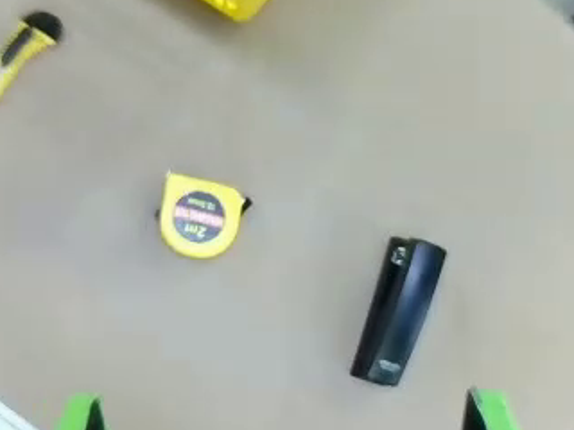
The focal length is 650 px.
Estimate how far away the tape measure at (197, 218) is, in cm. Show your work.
Actual size ≈ 6.0 cm
Edge pixels: (161, 210), (239, 228)
Size in the image = √((239 - 161)² + (228 - 210)²) = 80 px
Depth = focal length × actual size / size in the image = 650 × 6.0 / 80 = 48.8 cm
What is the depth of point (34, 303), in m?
0.480
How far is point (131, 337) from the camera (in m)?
0.480
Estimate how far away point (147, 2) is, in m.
0.528
